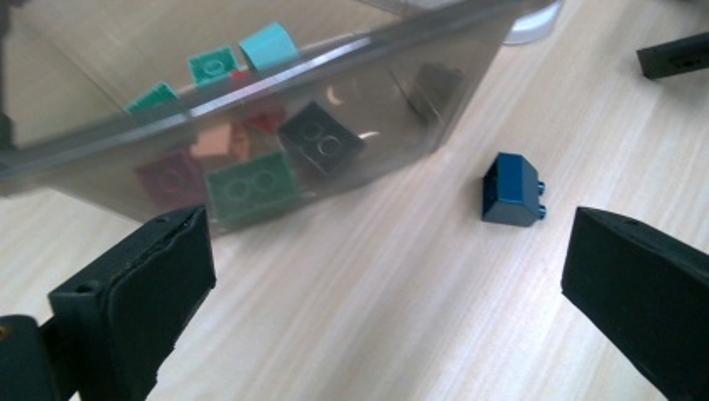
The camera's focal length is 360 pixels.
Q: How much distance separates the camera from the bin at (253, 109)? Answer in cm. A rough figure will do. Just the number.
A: 11
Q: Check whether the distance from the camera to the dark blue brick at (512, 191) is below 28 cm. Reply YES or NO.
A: YES
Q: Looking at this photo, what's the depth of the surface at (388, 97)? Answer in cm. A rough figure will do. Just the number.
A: 16
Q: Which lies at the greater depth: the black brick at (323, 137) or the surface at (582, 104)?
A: surface at (582, 104)
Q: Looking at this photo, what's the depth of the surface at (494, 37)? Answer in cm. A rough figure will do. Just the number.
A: 15
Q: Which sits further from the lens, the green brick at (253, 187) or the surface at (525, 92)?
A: surface at (525, 92)
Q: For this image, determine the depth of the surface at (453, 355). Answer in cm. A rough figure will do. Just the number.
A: 20
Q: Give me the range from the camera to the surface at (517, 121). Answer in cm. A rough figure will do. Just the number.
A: 26
